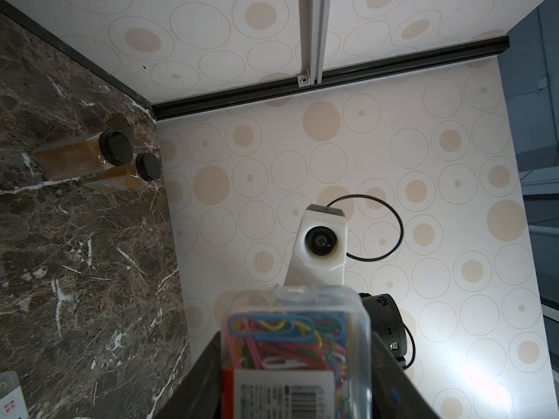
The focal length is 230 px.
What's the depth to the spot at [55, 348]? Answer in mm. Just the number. 314
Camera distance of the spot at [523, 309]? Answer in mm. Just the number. 586
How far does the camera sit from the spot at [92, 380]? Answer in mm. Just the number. 353
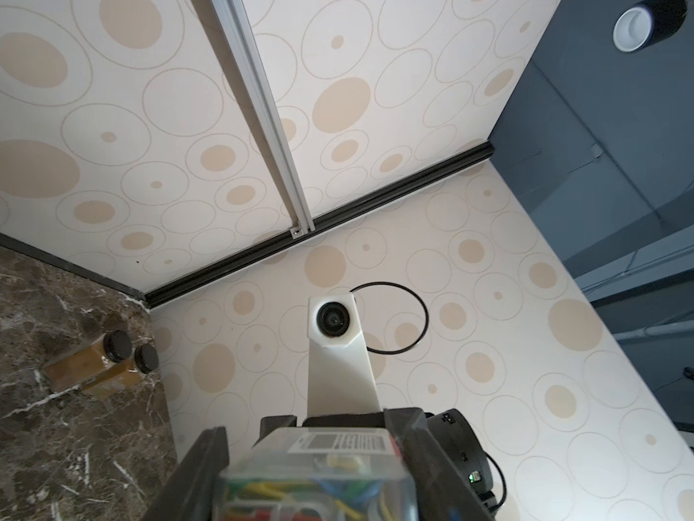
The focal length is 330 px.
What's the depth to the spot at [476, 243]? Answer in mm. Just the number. 835
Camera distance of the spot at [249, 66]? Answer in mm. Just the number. 406
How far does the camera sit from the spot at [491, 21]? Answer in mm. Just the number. 560
